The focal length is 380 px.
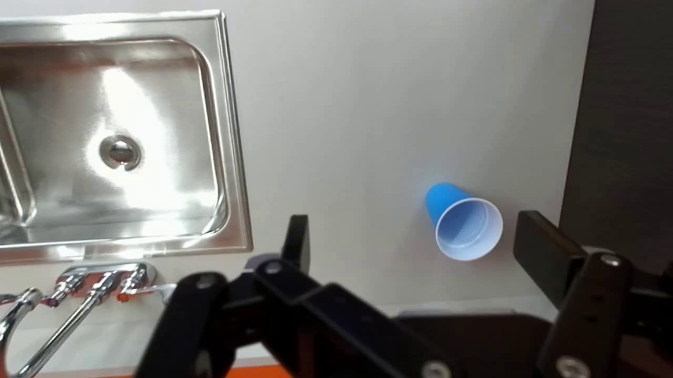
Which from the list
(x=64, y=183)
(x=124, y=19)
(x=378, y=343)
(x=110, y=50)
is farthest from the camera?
(x=64, y=183)

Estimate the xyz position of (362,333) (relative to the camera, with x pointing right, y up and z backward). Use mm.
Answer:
(5, -31, -79)

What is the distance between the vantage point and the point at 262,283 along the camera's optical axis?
0.346ft

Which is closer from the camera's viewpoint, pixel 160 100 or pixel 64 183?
pixel 160 100

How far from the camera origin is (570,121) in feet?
1.966

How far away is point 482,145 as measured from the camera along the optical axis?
60.4 centimetres

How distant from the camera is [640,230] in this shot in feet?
1.663

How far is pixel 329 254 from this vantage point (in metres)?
0.650

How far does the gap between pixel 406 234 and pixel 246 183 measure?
10.90 inches

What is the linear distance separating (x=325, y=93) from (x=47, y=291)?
56.7cm

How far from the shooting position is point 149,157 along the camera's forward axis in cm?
67.5

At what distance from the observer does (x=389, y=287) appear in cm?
67.7

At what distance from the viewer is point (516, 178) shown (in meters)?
0.625

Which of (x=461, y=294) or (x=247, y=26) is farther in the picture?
(x=461, y=294)

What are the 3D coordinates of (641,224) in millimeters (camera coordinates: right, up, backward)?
(396, -52, -505)

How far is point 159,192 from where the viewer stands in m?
0.692

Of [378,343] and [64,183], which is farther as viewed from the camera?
[64,183]

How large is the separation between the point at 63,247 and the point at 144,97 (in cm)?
27.4

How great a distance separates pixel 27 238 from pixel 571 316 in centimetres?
79.2

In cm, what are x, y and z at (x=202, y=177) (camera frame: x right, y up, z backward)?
(-24.3, 1.2, -67.7)

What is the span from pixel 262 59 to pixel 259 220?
9.86 inches

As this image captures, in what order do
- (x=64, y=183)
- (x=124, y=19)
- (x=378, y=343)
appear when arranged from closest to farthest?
(x=378, y=343) → (x=124, y=19) → (x=64, y=183)

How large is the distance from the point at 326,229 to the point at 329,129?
0.544ft
